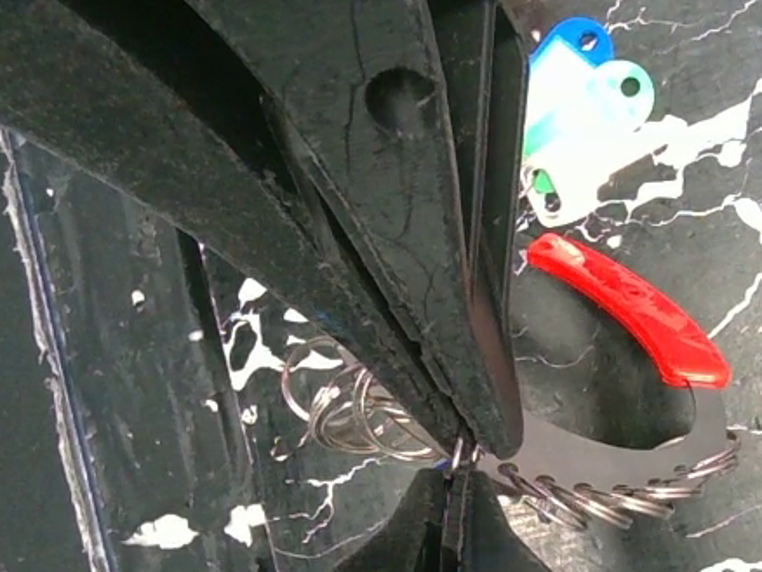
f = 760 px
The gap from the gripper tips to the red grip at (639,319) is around 85 mm.
